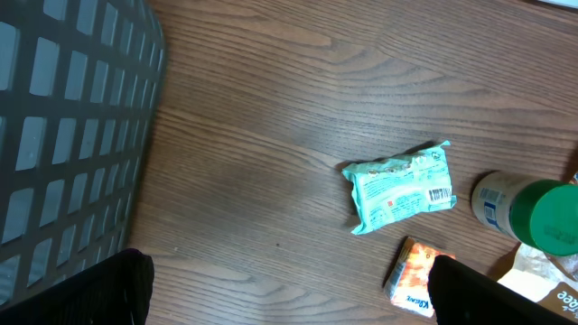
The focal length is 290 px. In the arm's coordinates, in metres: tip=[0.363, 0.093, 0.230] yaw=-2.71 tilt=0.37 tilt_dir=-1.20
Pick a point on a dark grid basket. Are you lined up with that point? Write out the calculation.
Dark grid basket: at (62, 135)
Going straight down, the gripper lands at: (284, 175)
Error right in the image ≈ -0.123 m
Error up in the image ≈ 0.042 m
Image right, in the arm's axes = (cos(yaw), sin(yaw)) = (cos(-2.71), sin(-2.71)) = (-0.908, -0.418)
Image up, in the arm's axes = (-sin(yaw), cos(yaw)) = (0.418, -0.908)
Move = error right × image right + error up × image up = -0.123 × (-0.908, -0.418) + 0.042 × (0.418, -0.908) = (0.129, 0.013) m
Target = tip + move = (0.363, 0.093) + (0.129, 0.013) = (0.492, 0.106) m
Distance to move = √(0.129² + 0.013²) = 0.130 m
Lined up (within 0.02 m)? 0.130 ≥ 0.02, so no
